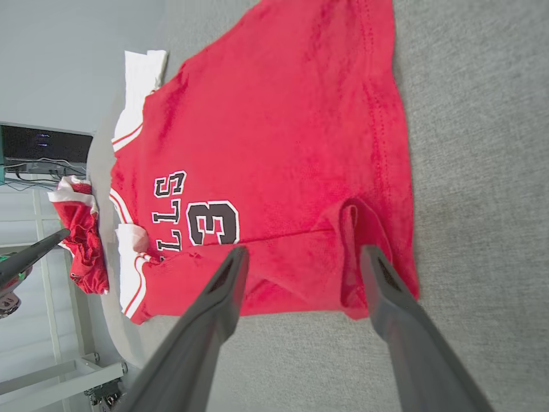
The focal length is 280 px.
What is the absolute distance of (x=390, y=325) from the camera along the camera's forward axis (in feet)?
0.25

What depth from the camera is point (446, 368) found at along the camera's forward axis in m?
0.05

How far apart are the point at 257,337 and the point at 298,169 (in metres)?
0.14

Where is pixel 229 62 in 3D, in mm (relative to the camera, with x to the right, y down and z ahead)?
(-34, -110, 230)

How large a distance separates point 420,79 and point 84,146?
6.897 feet

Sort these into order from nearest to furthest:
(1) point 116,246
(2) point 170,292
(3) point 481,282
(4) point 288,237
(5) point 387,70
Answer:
1. (3) point 481,282
2. (5) point 387,70
3. (4) point 288,237
4. (2) point 170,292
5. (1) point 116,246

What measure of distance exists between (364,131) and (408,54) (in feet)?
0.13

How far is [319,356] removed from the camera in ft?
0.59

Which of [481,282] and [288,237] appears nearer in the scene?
[481,282]

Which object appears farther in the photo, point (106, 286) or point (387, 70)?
point (106, 286)

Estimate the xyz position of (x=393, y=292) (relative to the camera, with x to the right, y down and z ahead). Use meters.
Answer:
(0.036, 0.026, 0.080)

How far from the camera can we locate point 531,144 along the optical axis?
0.10 m

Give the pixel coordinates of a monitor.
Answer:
[44, 149]

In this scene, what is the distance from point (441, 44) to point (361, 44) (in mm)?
40

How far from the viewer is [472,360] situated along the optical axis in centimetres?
11.6

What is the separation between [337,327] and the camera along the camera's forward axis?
16.7 cm

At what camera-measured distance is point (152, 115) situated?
0.32 m

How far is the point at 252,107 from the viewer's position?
21.1 centimetres
